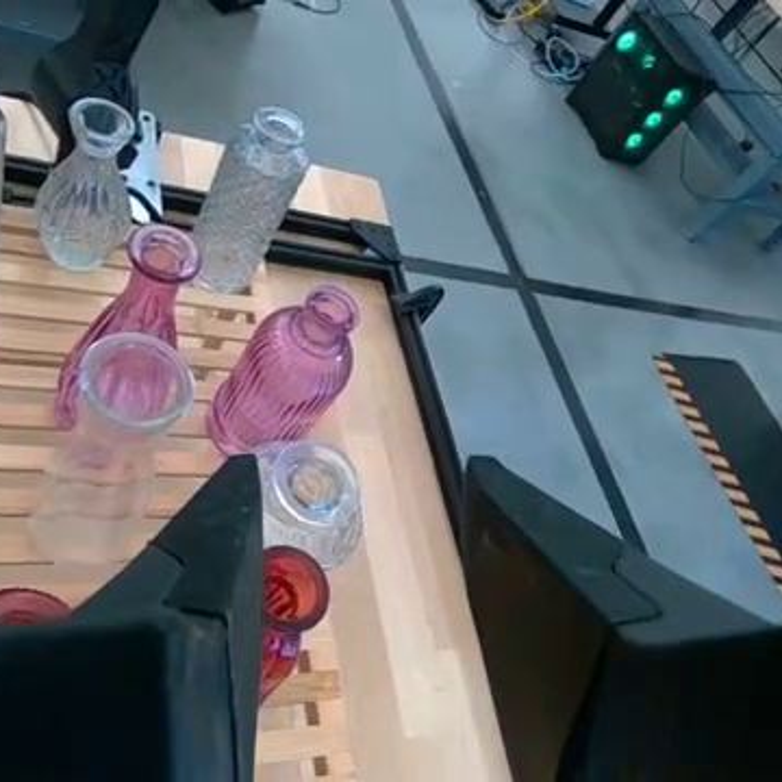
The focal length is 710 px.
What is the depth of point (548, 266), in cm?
268.3
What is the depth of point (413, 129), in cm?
291.2
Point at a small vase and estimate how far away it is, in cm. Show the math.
Position in the image: (83, 196)
Edges: (45, 182), (125, 186)
Apparent size = sqrt((125 - 45)^2 + (186 - 182)^2) = 80 px
Real size ≈ 5.0 cm
Depth = focal length * real size / apparent size = 710 * 5.0 / 80 = 44.4 cm
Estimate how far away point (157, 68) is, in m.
2.48
